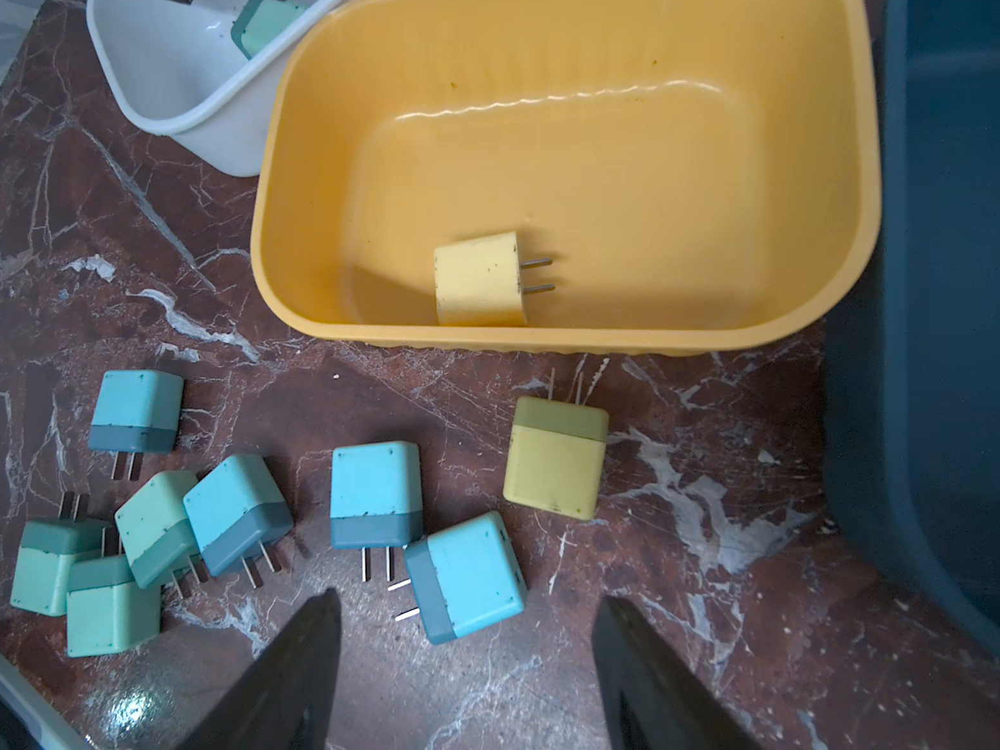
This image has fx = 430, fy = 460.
Prompt: If the camera had to face away from the dark blue bin near column 959, row 369, which way would it rotate, right or left?
(A) left
(B) right
Response: A

Prompt: Rotate this image 180 degrees: would the teal plug near column 65, row 540 then appear lower than the pale yellow plug near column 480, row 291?
(A) yes
(B) no
Response: B

Prompt: To make space for a caption beside the teal plug near column 65, row 540, away from the pale yellow plug near column 480, row 291, should the image be padded on the right or left edge?
(A) right
(B) left
Response: B

Prompt: Scanning the photo from top to bottom, which of the teal plug near column 65, row 540 or the pale yellow plug near column 480, row 291 would you reach last?
(A) the pale yellow plug
(B) the teal plug
Response: B

